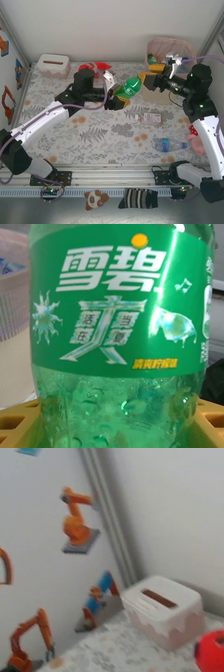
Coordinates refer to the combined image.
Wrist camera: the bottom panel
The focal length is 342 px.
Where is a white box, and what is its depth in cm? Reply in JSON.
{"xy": [163, 610], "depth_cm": 74.9}
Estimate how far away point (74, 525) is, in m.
0.91
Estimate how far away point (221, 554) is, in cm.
76.2
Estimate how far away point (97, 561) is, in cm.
97.8
